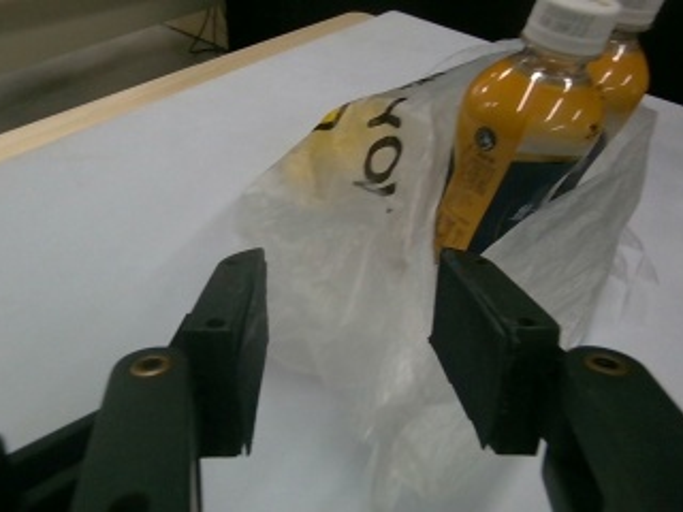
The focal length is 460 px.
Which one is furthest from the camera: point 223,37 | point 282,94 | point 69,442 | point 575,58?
point 223,37

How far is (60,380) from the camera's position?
0.22m

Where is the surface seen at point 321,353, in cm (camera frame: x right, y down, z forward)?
(-1.1, 5.2, 24.9)

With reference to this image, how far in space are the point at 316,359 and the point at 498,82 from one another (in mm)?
158

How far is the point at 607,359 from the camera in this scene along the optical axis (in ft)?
0.23

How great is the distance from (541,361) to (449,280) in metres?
0.03

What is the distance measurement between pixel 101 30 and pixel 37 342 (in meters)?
1.61

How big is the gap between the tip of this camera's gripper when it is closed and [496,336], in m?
0.04

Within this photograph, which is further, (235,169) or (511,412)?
(235,169)

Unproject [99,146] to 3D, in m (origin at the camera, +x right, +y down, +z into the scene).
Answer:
(-0.191, -0.087, 0.352)

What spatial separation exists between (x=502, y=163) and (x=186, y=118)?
290 millimetres

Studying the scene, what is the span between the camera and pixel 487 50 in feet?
1.88

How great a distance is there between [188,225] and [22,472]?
25.9 centimetres

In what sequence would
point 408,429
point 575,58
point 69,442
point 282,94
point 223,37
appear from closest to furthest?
point 69,442 < point 575,58 < point 408,429 < point 282,94 < point 223,37

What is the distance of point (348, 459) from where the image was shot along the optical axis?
21.5cm

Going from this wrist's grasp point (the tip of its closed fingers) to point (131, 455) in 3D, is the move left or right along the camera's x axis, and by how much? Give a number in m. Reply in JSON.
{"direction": "left", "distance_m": 0.025}

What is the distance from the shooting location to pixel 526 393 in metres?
0.08

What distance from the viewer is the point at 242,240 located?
0.991ft

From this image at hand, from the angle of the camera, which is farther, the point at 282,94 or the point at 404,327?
the point at 282,94

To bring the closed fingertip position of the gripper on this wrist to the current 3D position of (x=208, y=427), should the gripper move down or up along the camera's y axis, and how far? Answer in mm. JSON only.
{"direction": "down", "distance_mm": 20}

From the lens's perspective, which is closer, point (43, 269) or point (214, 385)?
point (214, 385)

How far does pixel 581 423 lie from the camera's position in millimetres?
63

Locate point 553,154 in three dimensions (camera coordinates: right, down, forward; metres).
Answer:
(0.089, -0.043, 0.202)

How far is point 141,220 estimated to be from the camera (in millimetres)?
302

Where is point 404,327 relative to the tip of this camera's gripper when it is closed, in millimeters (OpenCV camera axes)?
(33, 32, 144)

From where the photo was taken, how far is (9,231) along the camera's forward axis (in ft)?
0.91

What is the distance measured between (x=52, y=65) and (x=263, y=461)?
213.4 cm
